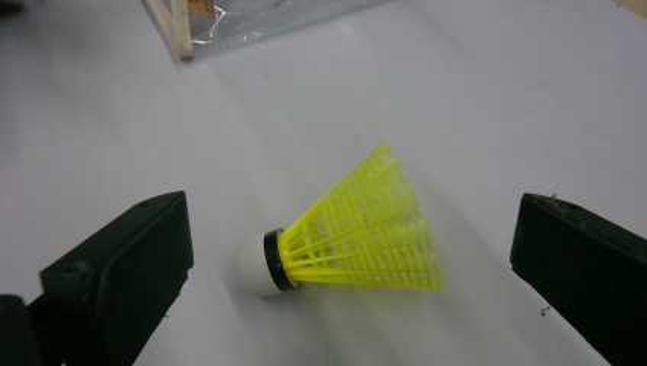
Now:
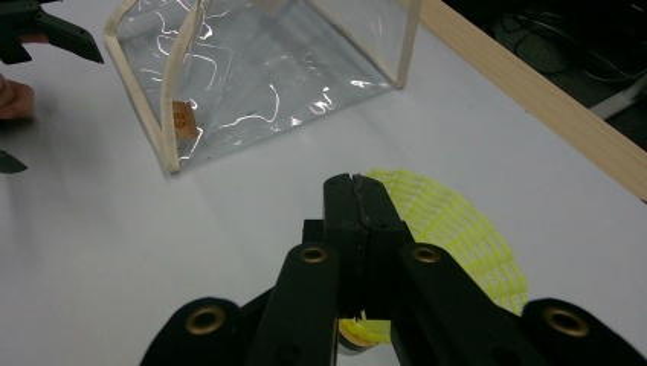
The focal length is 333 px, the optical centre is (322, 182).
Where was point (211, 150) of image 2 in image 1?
[231, 36]
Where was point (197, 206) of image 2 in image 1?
[213, 96]
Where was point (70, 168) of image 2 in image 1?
[61, 55]
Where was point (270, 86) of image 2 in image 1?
out of view
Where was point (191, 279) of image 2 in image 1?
[205, 174]
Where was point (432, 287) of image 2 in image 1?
on the gripper
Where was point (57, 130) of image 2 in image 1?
[47, 16]
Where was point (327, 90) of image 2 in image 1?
out of view
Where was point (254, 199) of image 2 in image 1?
[284, 89]
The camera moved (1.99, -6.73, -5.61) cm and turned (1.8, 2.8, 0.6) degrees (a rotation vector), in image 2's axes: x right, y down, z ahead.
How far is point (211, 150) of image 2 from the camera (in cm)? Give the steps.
Match in image 1: (231, 36)
Lens distortion: small
Without the rotation = (231, 36) rotated by (-1.8, -2.8, -0.6) degrees = (213, 47)
Disparity in y = 47 - 150 = -103 px
Pixels from centre = 47 - 182 = -135 px
Depth = (focal length * move down - pixels from centre * move ahead) / disparity = (333 * (-6.73) - (-135) * (-5.61)) / (-103) = (-2241.09 - 757.35) / (-103) = -2998.44 / (-103) = 29.1 cm
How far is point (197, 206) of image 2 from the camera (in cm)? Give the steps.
Match in image 1: (213, 96)
Lens distortion: small
Without the rotation = (213, 96) rotated by (-1.8, -2.8, -0.6) degrees = (195, 107)
Disparity in y = 107 - 206 = -99 px
Pixels from centre = 107 - 182 = -75 px
Depth = (focal length * move down - pixels from centre * move ahead) / disparity = (333 * (-6.73) - (-75) * (-5.61)) / (-99) = (-2241.09 - 420.75) / (-99) = -2661.84 / (-99) = 26.9 cm
